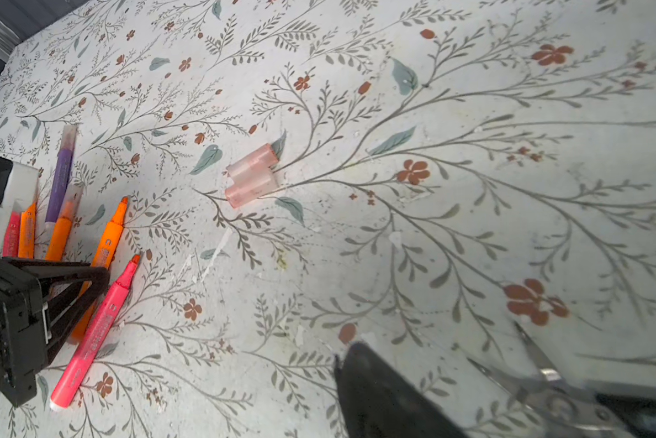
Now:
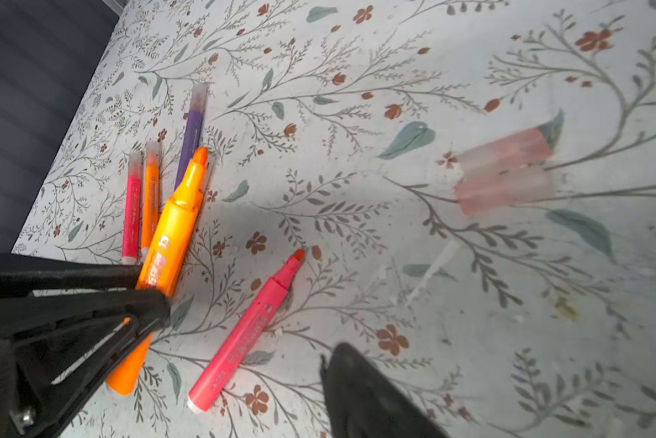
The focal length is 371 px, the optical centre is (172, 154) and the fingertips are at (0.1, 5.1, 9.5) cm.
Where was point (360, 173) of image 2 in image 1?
[179, 187]
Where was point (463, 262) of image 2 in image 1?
[233, 243]
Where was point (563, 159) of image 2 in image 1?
[284, 163]
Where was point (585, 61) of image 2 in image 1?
[297, 97]
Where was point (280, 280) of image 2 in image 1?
[122, 282]
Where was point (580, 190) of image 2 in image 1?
[291, 182]
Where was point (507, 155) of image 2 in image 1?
[254, 163]
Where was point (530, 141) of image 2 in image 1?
[264, 153]
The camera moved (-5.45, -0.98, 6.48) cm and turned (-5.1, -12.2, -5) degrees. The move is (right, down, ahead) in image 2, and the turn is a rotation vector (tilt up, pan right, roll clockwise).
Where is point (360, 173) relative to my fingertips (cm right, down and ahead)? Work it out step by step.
In image 1: (179, 187)
Lens distortion: small
With the camera's turn undone = (179, 187) rotated by (5.1, 12.2, 5) degrees = (258, 158)
Disparity in x = 258 − 360 = -102 px
Pixels from centre = 258 − 172 = 86 px
Depth = (focal length × move right − pixels from centre × move ahead) / disparity = (371 × (-5.45) − 86 × 6.48) / (-102) = (-2021.95 − 557.28) / (-102) = -2579.23 / (-102) = 25.3 cm
Right of the camera = (x − centre x) × depth / focal length = (360 − 172) × 25.3 / 371 = 12.8 cm
Down from the camera = (y − centre y) × depth / focal length = (173 − 154) × 25.3 / 371 = 1.3 cm
Offset = (right, down, depth) − fingertips = (12.8, 1.3, 25.3) − (0.1, 5.1, 9.5) = (12.7, -3.8, 15.8) cm
Between the fingers? no
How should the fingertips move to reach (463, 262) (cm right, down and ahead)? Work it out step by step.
In image 1: (233, 243)
Lens distortion: small
With the camera's turn undone = (233, 243) rotated by (5.1, 12.2, 5) degrees = (309, 221)
Disparity in x = 309 − 463 = -154 px
Pixels from centre = 309 − 172 = 137 px
Depth = (focal length × move right − pixels from centre × move ahead) / disparity = (371 × (-5.45) − 137 × 6.48) / (-154) = (-2021.95 − 887.76) / (-154) = -2909.71 / (-154) = 18.9 cm
Right of the camera ≈ 14.9 cm
Down from the camera ≈ 5.2 cm
Offset = (right, down, depth) − fingertips = (14.9, 5.2, 18.9) − (0.1, 5.1, 9.5) = (14.8, 0.1, 9.4) cm
Between the fingers? no
